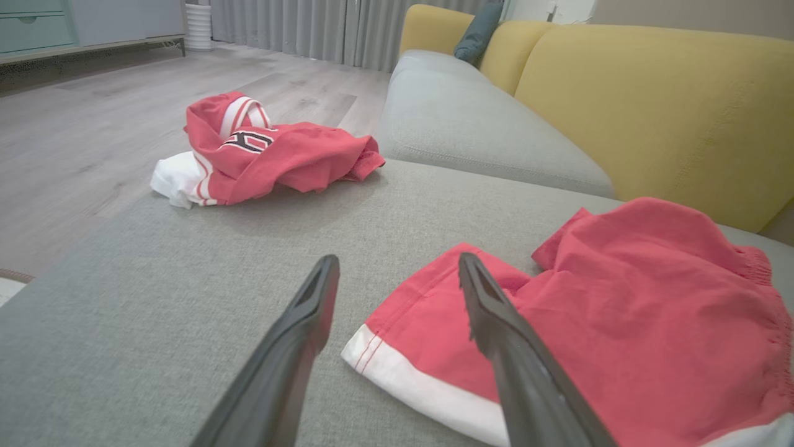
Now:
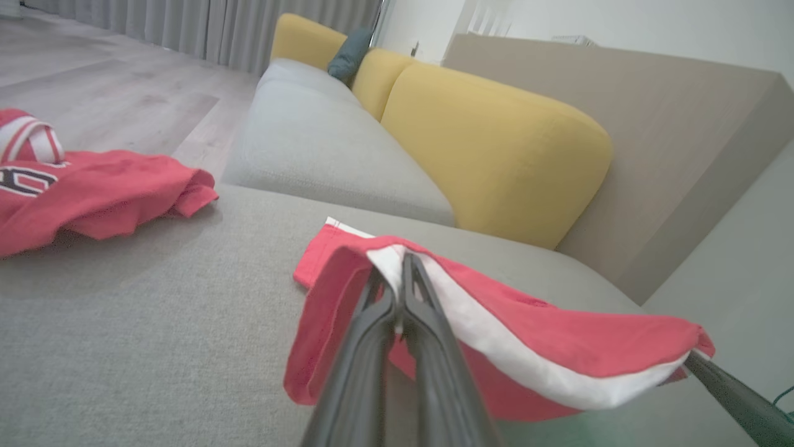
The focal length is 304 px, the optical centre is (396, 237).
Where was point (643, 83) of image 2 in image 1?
out of view
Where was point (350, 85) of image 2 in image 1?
[477, 65]
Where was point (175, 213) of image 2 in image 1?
[352, 176]
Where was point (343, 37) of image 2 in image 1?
[471, 17]
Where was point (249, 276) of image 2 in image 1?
[419, 231]
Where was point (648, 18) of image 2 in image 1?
out of view
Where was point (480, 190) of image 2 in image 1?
[651, 159]
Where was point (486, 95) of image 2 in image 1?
[658, 44]
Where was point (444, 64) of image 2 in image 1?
[591, 22]
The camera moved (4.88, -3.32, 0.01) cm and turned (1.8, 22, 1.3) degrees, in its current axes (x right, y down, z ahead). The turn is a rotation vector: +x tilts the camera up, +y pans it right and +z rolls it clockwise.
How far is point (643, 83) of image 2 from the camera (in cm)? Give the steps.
Match in image 1: out of view, so can't triangulate
Depth ≈ 76.1 cm
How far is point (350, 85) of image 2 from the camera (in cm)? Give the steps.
Match in image 1: (477, 65)
Lens distortion: small
With the camera's turn undone = (477, 65) rotated by (-1.8, -22, -1.3) degrees = (354, 81)
Shift in x = 354 - 350 = 4 px, too small to triangulate
Depth ≈ 235.7 cm
